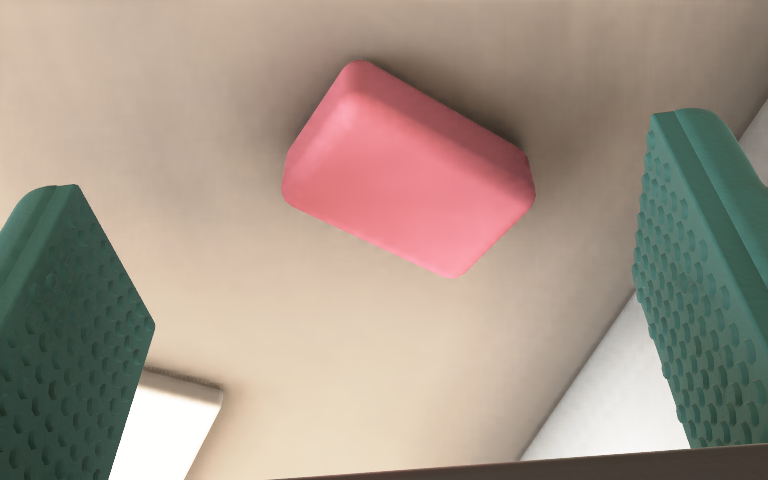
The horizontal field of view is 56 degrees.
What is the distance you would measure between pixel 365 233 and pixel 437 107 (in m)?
0.029

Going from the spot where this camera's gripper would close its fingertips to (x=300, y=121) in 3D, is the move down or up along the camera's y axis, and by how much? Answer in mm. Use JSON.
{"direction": "up", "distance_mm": 23}

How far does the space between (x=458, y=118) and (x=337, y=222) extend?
1.25 inches

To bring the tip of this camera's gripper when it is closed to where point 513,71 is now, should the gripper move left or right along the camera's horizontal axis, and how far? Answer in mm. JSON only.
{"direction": "right", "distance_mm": 28}

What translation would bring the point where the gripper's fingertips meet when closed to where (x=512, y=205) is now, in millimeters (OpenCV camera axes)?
(28, -5, 11)

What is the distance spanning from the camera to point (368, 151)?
0.134m

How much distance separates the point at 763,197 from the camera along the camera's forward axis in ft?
0.312

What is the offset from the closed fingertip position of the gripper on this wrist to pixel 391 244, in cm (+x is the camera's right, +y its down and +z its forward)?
(0.4, 0.2, 1.8)

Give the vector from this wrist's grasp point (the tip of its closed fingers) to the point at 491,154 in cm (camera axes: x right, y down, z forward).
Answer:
(2.3, -1.5, 1.0)

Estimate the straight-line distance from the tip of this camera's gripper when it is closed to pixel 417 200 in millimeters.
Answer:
15

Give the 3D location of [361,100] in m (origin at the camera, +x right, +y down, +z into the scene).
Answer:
(-0.004, -0.025, 0.128)

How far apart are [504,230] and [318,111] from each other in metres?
0.044

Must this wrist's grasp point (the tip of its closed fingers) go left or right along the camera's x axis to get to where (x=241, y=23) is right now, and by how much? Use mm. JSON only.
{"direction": "left", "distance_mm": 24}

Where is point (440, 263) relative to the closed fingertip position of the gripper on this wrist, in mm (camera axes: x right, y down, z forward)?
(14, 6, 22)

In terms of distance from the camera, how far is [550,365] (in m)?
0.206

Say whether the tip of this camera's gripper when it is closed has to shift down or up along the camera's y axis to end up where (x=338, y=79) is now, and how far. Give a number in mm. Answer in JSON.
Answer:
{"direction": "up", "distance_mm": 29}

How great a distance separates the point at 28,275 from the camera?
107 millimetres

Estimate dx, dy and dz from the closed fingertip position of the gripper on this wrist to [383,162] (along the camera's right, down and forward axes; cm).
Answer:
(0.2, -1.3, 0.4)

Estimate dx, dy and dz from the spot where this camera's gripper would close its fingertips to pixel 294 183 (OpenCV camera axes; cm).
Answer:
(-1.5, -1.0, 0.9)

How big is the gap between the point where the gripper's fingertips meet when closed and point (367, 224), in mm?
15
